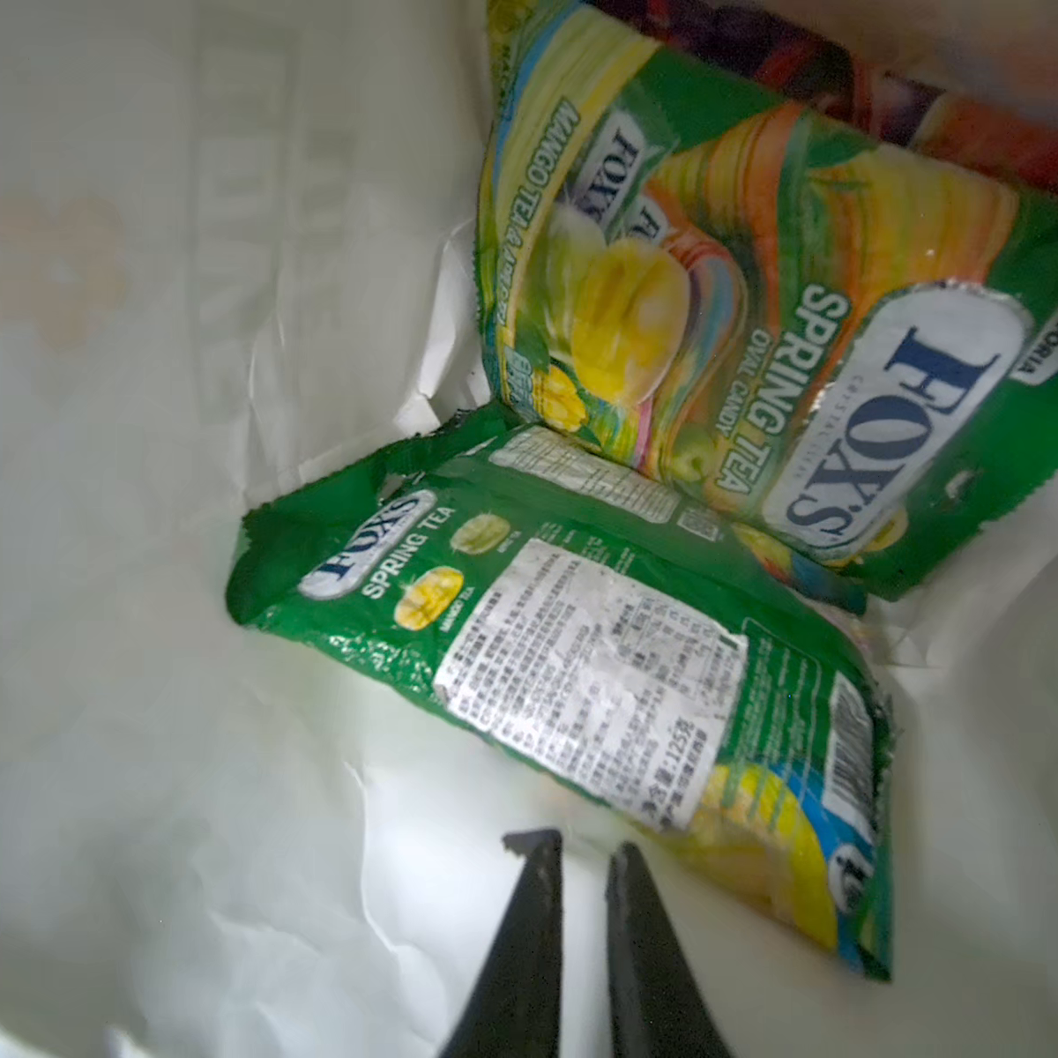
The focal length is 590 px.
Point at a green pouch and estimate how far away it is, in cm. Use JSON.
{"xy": [602, 677], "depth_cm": 12.9}
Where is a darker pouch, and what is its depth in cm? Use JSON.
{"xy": [968, 111], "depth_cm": 14.4}
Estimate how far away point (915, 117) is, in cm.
14.8
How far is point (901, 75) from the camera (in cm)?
15.1
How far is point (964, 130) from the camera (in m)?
0.145
